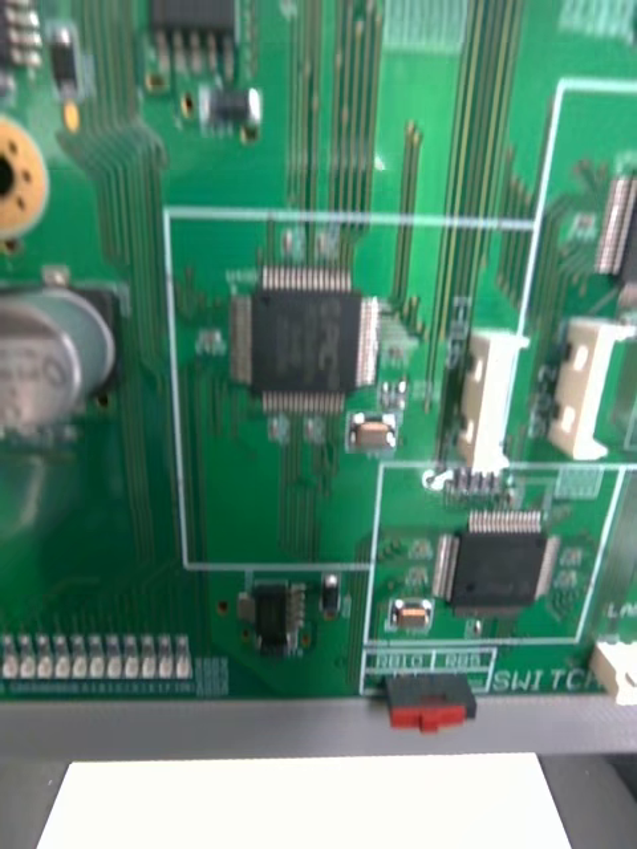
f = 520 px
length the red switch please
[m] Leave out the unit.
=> 0.010
